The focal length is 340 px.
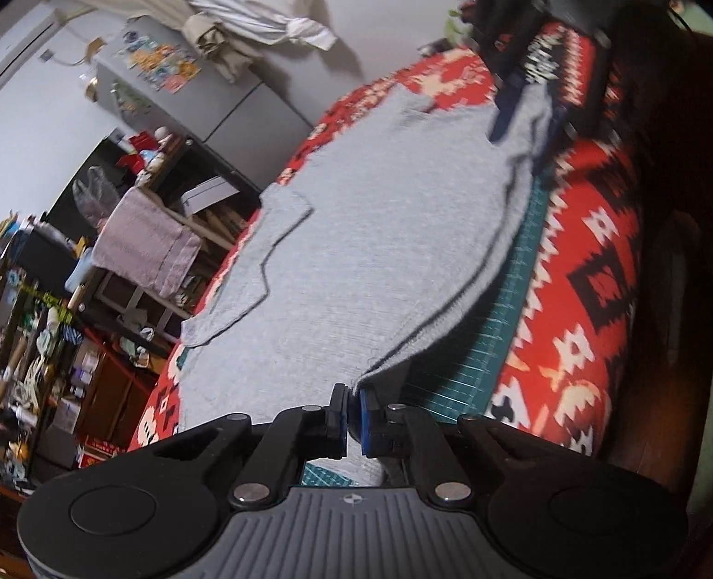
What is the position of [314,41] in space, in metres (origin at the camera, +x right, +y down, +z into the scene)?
(-0.174, -1.068, 1.171)

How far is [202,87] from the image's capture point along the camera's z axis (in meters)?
1.360

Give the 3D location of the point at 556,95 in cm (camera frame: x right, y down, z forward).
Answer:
(18.6, -18.6, 24.2)

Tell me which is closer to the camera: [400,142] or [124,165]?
[400,142]

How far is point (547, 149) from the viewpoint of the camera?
6.89 inches

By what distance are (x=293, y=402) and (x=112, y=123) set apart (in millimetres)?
2245

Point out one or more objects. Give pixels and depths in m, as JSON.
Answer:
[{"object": "mauve towel", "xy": [143, 250], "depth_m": 1.040}, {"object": "grey fridge", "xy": [193, 94], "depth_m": 1.342}, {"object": "green cutting mat", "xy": [504, 314], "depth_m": 0.180}, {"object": "red patterned cloth", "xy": [583, 250], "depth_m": 0.165}, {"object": "grey ribbed T-shirt", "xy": [377, 250], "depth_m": 0.282}]

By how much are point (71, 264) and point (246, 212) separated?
0.985 metres

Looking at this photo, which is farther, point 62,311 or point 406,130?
point 62,311

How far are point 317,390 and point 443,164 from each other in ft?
0.724

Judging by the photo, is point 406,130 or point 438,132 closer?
point 438,132

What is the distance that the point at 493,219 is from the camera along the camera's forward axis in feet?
0.704

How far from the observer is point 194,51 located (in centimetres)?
127.5

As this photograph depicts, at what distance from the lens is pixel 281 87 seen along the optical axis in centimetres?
166.4

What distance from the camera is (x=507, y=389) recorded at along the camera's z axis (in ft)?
0.518

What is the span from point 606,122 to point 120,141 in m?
2.255

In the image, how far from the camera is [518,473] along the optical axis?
0.060 metres

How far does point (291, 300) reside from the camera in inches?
13.01
